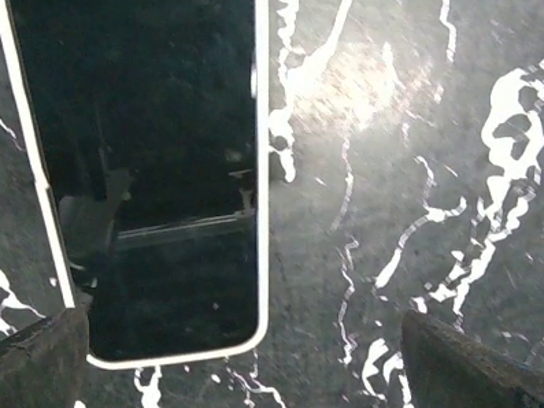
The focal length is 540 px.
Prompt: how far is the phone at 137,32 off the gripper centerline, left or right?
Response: 1.2 inches left, more or less.

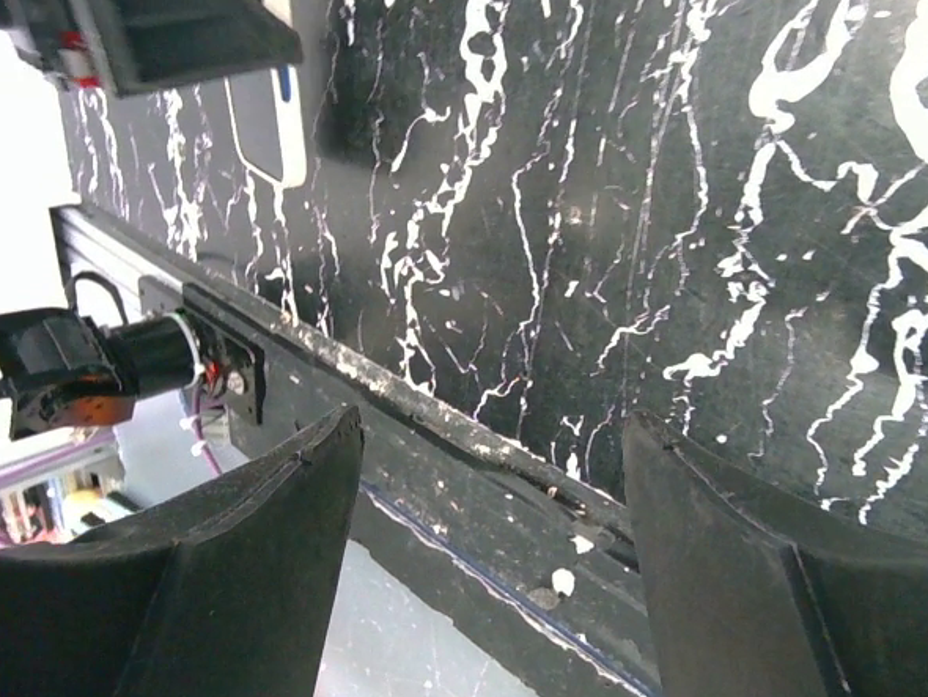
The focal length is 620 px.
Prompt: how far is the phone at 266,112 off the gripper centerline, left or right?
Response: 4.8 inches left, more or less.

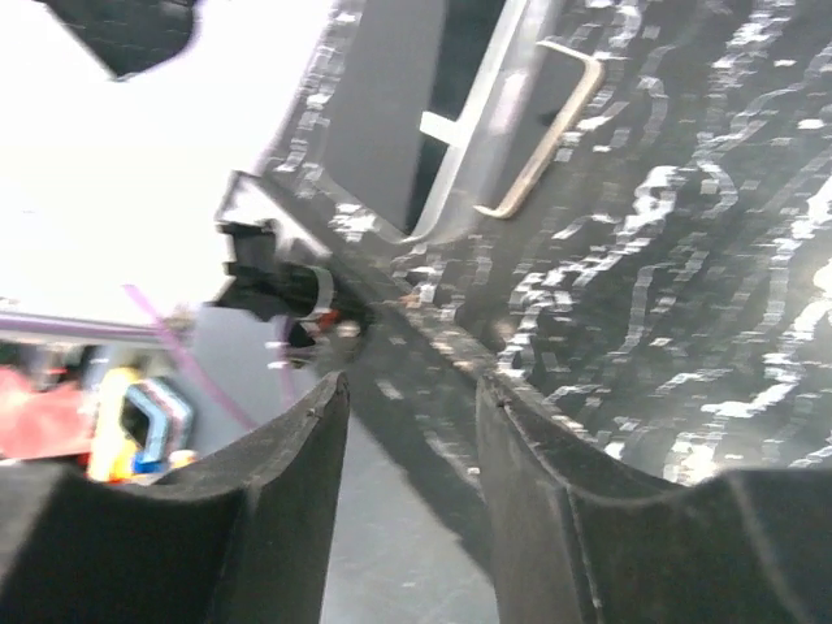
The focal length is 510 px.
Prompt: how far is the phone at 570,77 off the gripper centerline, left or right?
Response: 5.2 inches right, more or less.

